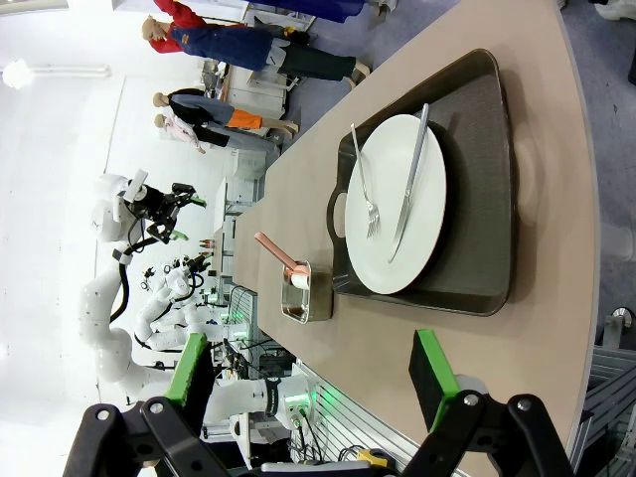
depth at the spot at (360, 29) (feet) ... 8
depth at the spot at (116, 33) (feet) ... 13
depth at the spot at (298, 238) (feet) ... 3
